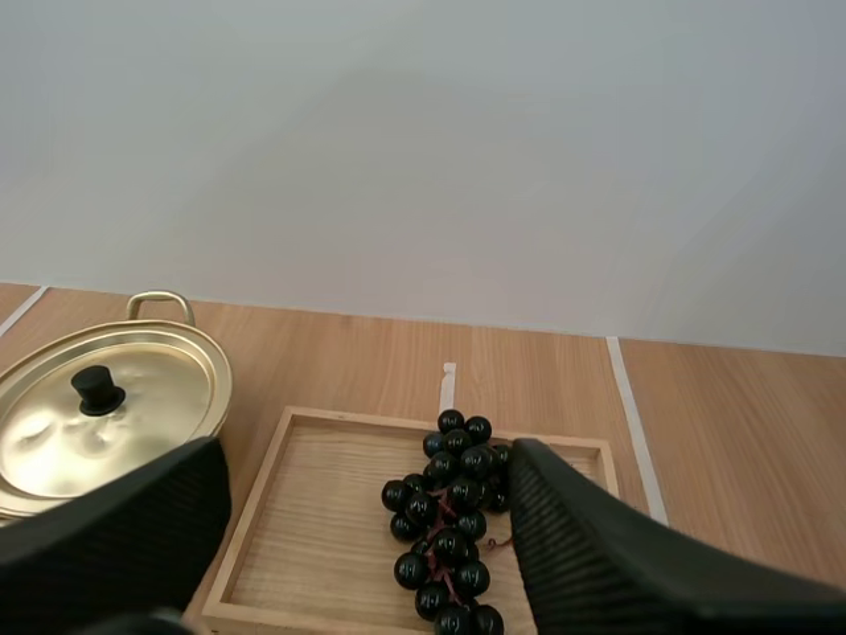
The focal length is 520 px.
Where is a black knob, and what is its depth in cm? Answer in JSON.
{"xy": [93, 382], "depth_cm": 33.0}
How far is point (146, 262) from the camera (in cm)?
52.3
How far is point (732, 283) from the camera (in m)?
0.47
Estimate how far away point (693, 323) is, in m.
0.51
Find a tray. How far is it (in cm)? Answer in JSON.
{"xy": [307, 568], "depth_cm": 33.5}
